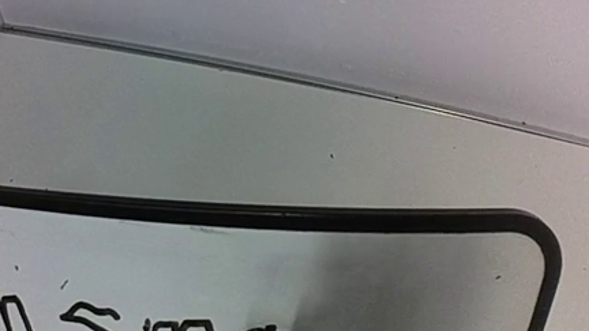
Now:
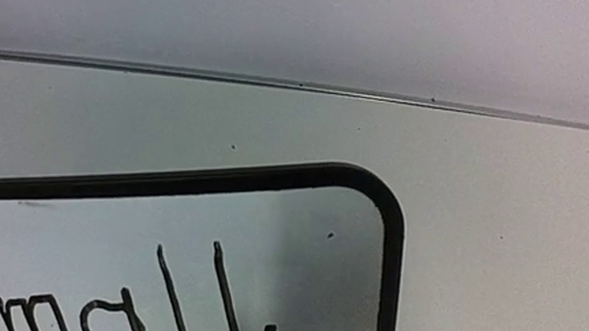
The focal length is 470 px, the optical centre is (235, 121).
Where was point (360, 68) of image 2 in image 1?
[456, 86]
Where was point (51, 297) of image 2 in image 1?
[208, 322]
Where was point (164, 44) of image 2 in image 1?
[261, 45]
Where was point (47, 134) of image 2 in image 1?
[139, 127]
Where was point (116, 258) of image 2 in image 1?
[289, 288]
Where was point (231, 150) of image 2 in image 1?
[328, 159]
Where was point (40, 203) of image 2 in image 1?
[216, 230]
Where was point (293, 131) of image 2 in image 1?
[390, 145]
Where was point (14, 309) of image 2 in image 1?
out of view
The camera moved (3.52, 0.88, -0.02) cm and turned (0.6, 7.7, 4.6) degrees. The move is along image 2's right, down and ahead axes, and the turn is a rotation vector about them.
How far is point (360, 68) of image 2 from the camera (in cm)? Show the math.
In image 1: (456, 86)
Lens distortion: too large to triangulate
Estimated depth ≈ 51.1 cm
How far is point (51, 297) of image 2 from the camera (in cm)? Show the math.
In image 1: (208, 322)
Lens distortion: too large to triangulate
Estimated depth ≈ 12.9 cm
